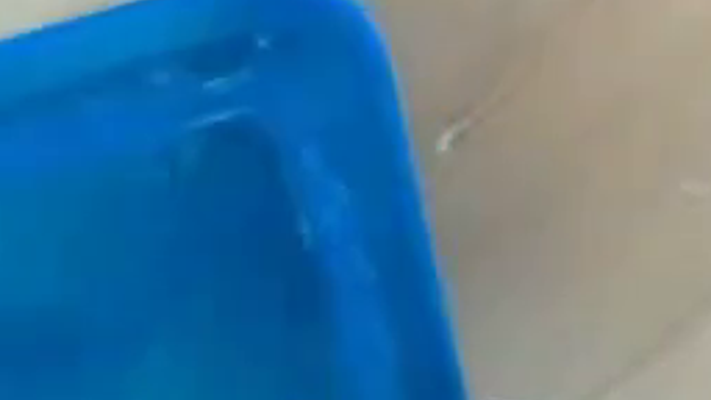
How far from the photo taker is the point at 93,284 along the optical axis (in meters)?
0.130

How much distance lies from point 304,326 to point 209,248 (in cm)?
1.8

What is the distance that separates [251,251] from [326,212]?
0.040ft

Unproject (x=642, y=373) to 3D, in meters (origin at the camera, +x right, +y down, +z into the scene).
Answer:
(0.044, 0.027, 0.139)

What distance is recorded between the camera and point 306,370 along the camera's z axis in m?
0.133

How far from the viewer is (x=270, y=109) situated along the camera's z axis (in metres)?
0.127

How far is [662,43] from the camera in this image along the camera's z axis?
0.127 metres

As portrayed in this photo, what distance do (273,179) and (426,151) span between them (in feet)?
0.072

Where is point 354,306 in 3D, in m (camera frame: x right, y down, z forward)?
(0.000, 0.016, 0.132)

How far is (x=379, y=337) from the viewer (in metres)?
0.132

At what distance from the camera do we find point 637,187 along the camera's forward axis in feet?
0.432

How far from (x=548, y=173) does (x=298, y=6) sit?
42 millimetres

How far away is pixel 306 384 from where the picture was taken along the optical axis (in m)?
0.134

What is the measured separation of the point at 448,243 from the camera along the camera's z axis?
13.3 cm

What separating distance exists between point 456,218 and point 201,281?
3.8 cm

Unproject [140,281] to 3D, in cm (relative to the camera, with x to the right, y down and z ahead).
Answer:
(-3.2, 1.2, 13.0)

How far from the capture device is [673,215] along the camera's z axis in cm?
13.3

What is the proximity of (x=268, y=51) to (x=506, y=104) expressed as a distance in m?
0.034
